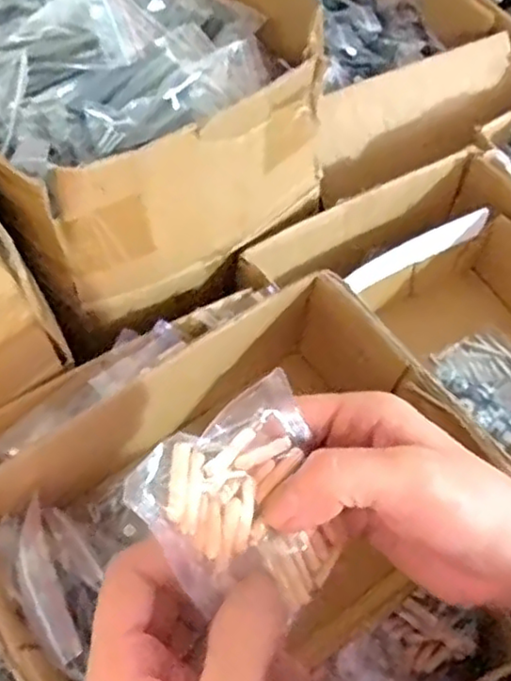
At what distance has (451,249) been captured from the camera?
0.58m

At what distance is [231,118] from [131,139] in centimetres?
7.6

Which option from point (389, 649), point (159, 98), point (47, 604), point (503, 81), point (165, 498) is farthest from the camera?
point (503, 81)

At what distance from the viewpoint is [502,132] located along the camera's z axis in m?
0.62

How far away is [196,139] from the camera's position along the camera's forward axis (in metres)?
0.45

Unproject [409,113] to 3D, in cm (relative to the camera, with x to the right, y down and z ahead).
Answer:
(14.7, -21.6, 68.8)

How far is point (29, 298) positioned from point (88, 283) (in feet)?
0.24

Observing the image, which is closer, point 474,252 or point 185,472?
point 185,472

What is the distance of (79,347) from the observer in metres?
0.55

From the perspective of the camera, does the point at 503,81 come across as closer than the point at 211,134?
No

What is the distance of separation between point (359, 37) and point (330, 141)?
0.17 metres

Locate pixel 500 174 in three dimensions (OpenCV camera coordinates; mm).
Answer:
(200, -134, 586)

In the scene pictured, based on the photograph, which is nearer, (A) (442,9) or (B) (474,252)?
(B) (474,252)

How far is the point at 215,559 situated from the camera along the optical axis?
0.25 metres

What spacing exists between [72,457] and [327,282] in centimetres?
17.5

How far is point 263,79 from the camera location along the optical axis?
0.53 m

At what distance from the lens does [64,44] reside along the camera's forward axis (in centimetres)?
53.0

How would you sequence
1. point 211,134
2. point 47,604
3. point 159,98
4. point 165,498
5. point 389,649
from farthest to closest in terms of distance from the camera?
point 159,98, point 211,134, point 389,649, point 47,604, point 165,498

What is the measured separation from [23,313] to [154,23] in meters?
0.29

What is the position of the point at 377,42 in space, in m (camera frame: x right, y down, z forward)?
(0.127, -0.313, 0.762)

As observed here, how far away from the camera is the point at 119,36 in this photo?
54.7 centimetres

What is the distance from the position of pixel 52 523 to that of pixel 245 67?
1.210 ft

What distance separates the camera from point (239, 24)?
1.884 feet
